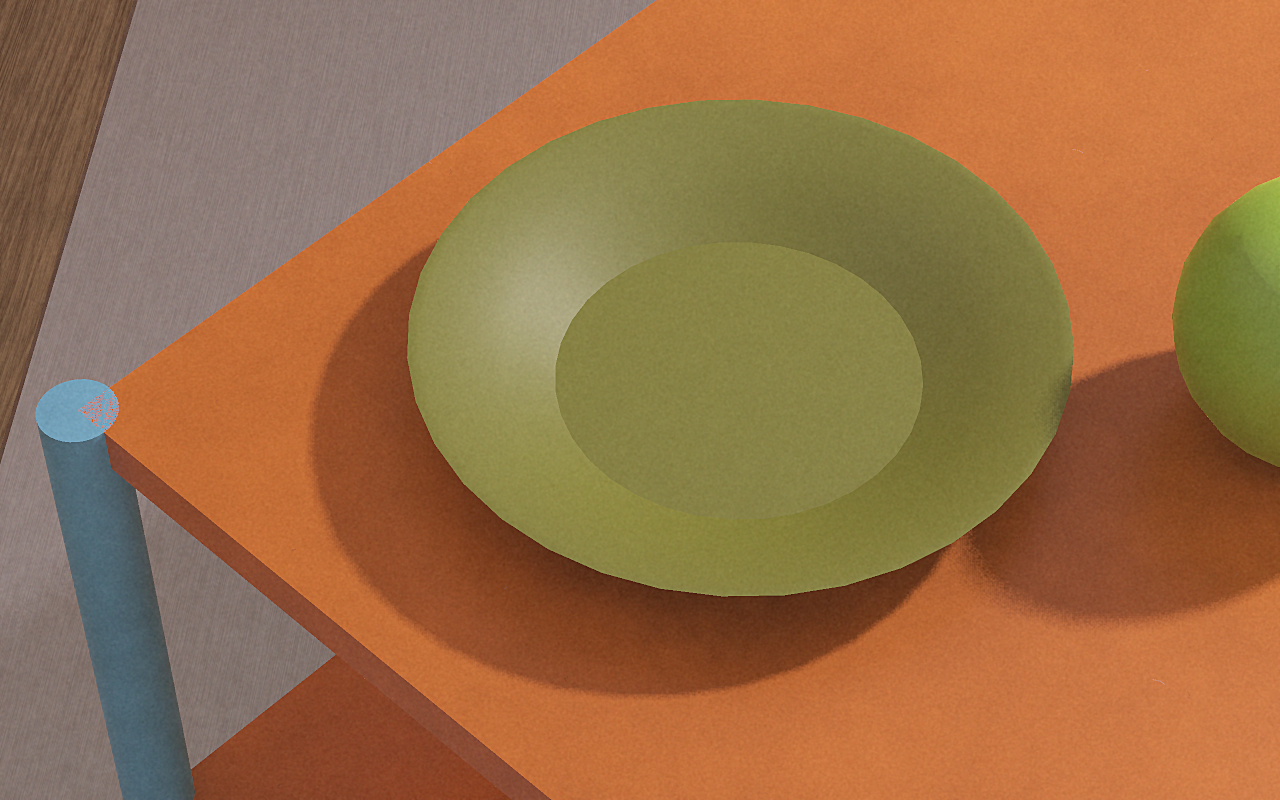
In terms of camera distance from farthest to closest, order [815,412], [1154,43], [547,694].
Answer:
1. [1154,43]
2. [815,412]
3. [547,694]

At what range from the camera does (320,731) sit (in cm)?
90.4

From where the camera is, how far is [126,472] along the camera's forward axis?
76.5 centimetres

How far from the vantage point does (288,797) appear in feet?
2.92

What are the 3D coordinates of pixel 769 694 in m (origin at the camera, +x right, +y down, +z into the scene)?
(0.029, 0.065, 0.710)

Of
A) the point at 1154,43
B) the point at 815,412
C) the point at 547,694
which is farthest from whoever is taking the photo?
the point at 1154,43

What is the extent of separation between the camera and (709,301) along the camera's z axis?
78.2 cm

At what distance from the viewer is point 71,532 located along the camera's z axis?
78.8 cm

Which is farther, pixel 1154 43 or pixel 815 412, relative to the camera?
pixel 1154 43

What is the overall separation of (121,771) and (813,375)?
0.771ft

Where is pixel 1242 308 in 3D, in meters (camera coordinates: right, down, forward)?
(0.134, -0.020, 0.713)

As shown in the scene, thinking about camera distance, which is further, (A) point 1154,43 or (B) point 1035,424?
(A) point 1154,43

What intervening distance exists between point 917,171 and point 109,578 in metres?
0.23

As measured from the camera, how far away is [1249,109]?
830mm

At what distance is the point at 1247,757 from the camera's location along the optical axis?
69.8 cm

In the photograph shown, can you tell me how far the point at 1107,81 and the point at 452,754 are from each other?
261 millimetres

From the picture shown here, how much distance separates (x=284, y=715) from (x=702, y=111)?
0.739ft

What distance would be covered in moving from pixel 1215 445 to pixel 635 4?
0.42m

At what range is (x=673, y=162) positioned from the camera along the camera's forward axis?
31.45 inches

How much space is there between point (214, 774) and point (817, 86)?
25.6cm

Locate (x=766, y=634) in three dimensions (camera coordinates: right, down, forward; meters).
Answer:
(0.029, 0.053, 0.721)

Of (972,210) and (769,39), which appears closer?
(972,210)

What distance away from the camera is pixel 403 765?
2.940ft
